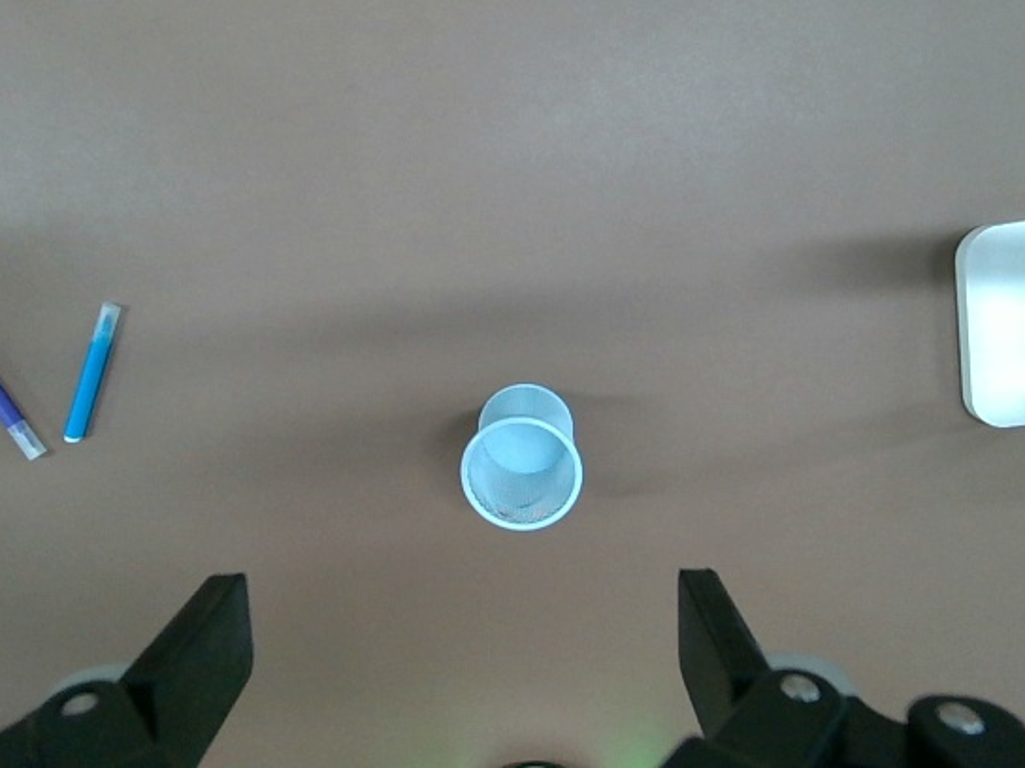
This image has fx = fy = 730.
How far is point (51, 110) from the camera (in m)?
0.608
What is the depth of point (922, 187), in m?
0.581
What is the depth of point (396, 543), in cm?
66.1
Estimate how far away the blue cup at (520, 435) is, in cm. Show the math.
Real size ~ 12.4 cm
Opposite edges: (520, 384), (520, 529)
Size in the image = 529 - 384 = 145 px
Distance from the camera = focal length * real size / size in the image = 730 * 12.4 / 145 = 62.4 cm
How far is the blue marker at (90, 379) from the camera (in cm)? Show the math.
Real size ~ 13.0 cm
Opposite edges: (72, 441), (113, 304)
Size in the image = sqrt((113 - 72)**2 + (441 - 304)**2) = 143 px
Distance from the camera = focal length * real size / size in the image = 730 * 13.0 / 143 = 66.4 cm
